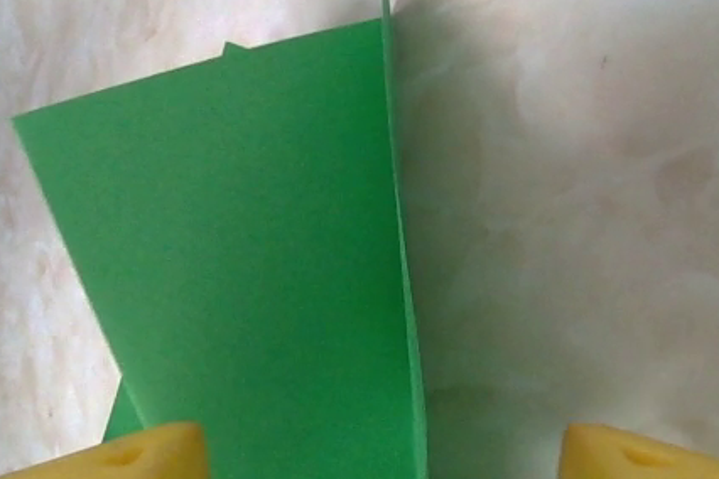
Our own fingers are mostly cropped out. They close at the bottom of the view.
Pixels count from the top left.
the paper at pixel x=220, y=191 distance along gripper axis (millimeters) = 35
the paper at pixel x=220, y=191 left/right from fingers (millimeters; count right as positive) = -28
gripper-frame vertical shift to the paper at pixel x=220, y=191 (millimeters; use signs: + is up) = 25
